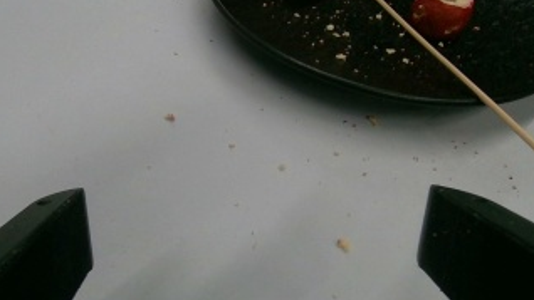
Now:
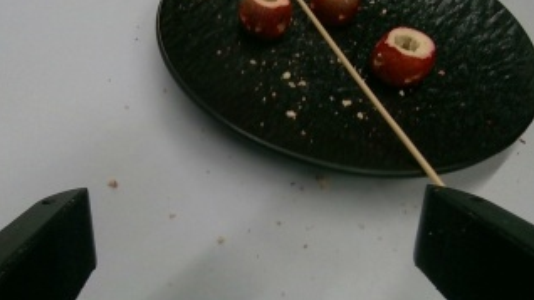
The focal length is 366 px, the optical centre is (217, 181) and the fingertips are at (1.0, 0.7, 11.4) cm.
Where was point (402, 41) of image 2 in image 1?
out of view
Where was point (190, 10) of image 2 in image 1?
out of view
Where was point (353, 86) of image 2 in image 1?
[395, 37]
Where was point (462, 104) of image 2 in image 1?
[501, 53]
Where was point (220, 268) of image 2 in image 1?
[285, 192]
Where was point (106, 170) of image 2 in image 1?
[161, 106]
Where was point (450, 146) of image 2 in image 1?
[498, 84]
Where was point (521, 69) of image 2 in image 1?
out of view
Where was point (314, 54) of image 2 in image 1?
[353, 12]
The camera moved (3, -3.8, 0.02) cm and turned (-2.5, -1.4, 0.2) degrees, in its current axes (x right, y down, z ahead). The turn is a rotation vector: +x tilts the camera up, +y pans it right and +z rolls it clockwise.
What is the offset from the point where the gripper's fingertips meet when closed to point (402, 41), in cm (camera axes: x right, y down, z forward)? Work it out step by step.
Same point in image 1: out of view, so can't triangulate
Depth by eye ≈ 19.3 cm
Right of the camera ≈ 9.9 cm
Down from the camera ≈ -7.5 cm
From the fingertips = (right, down, depth) - fingertips = (9.9, -7.5, 19.3) - (1.0, 0.7, 11.4) = (8.9, -8.2, 7.9) cm
If I closed now, would that point be between the fingertips? no
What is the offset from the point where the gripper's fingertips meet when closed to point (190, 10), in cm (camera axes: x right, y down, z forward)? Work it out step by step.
Same point in image 1: out of view, so can't triangulate
Depth by eye ≈ 21.1 cm
Right of the camera = (x - centre x) * depth / focal length = (190 - 217) * 21.1 / 366 = -1.6 cm
Down from the camera = (y - centre y) * depth / focal length = (10 - 181) * 21.1 / 366 = -9.9 cm
From the fingertips = (right, down, depth) - fingertips = (-1.6, -9.9, 21.1) - (1.0, 0.7, 11.4) = (-2.6, -10.6, 9.7) cm
If I closed now, would that point be between the fingertips? no
